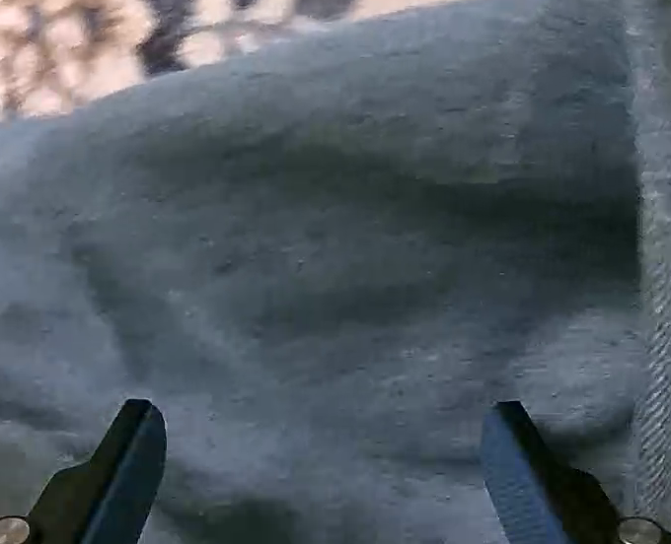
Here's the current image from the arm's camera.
Is the surface at column 568, row 486 in excess of 4 centimeters from the lens? Reply YES or NO.
YES.
From where the camera stands, is the surface at column 85, row 58 or the surface at column 458, row 209 closer? Reply in plain English.
The surface at column 458, row 209, by the look of it.
Let me know the depth of the surface at column 337, row 183. Reply in plain English.
That's 12.0 centimeters.
How far is the surface at column 316, row 327 from where the picture was taken? Reply in plain English.
13.2 centimeters, roughly.
From where this photo was taken, how far away is the surface at column 538, row 341? Reply in plain English.
The camera is 12.1 centimeters from the surface at column 538, row 341.
Work out how far the surface at column 433, row 279 is from the camera's viewpoint. Reply in plain English.
Estimated at 12.3 centimeters.
